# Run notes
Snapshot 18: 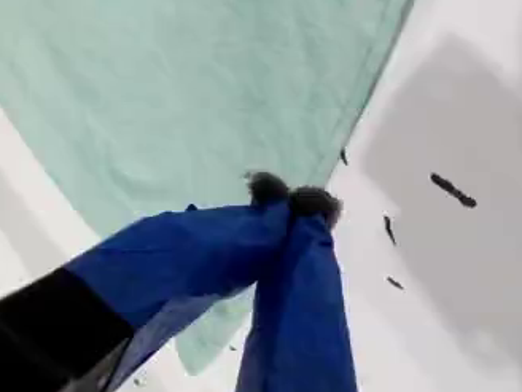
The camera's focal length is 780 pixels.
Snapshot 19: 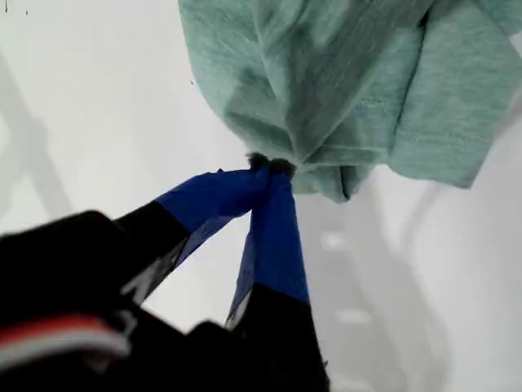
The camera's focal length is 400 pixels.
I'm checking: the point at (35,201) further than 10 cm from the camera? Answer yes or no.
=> Yes
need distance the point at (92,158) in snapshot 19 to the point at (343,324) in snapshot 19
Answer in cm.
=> Approx. 19.6 cm
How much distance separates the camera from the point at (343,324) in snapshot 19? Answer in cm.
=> Approx. 23.4 cm
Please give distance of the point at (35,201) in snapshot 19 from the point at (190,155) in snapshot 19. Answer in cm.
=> Approx. 15.6 cm
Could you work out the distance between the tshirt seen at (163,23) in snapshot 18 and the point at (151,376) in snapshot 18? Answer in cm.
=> Approx. 14.8 cm
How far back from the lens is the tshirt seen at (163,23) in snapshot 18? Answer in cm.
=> Approx. 29.9 cm
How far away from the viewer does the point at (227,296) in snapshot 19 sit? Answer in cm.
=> Approx. 26.4 cm
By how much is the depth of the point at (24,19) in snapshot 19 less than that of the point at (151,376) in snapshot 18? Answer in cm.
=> 7.4 cm
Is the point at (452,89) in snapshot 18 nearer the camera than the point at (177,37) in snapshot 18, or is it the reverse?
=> The point at (452,89) in snapshot 18
